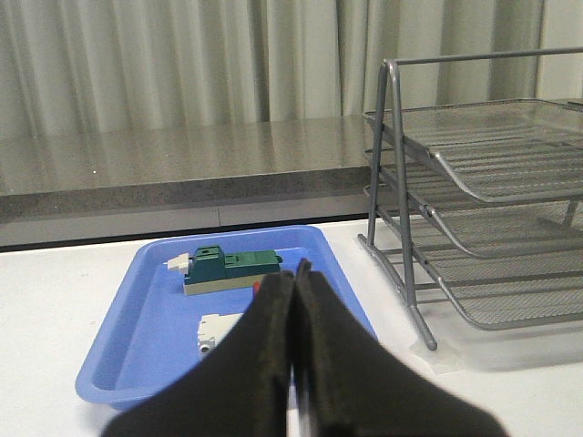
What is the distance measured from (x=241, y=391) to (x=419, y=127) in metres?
0.612

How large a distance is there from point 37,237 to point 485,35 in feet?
3.785

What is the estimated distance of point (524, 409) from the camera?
1.142ft

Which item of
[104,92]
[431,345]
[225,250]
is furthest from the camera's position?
[104,92]

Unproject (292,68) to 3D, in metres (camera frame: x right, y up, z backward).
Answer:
(0.002, 0.336, -1.160)

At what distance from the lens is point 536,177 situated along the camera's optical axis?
435mm

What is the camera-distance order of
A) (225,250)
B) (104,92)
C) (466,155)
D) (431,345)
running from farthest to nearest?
(104,92) → (225,250) → (466,155) → (431,345)

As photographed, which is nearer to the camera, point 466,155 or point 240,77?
point 466,155

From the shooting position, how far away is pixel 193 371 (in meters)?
0.074

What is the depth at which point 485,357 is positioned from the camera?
0.413 metres

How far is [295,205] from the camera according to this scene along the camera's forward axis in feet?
2.405

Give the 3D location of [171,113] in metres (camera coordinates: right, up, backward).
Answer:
(-0.306, 0.215, -1.139)

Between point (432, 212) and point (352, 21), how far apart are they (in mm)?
868

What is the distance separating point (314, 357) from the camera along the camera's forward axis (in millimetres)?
81

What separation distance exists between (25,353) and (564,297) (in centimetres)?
56.0

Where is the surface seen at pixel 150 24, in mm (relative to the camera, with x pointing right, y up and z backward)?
(-332, 409, -1058)

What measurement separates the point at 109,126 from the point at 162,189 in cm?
51.5

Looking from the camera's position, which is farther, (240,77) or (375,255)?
(240,77)

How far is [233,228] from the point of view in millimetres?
739

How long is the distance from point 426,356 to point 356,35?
0.915 meters

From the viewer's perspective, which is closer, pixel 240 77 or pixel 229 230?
pixel 229 230

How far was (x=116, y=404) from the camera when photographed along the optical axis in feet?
1.164

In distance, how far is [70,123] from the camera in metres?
1.119
